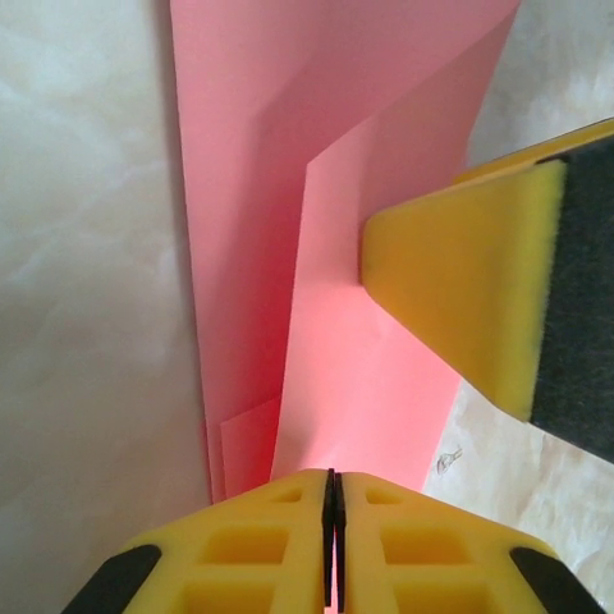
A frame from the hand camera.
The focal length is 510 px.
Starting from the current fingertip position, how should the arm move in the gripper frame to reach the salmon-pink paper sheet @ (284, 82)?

Left by 1.1cm; up by 6.9cm; forward by 4.4cm.

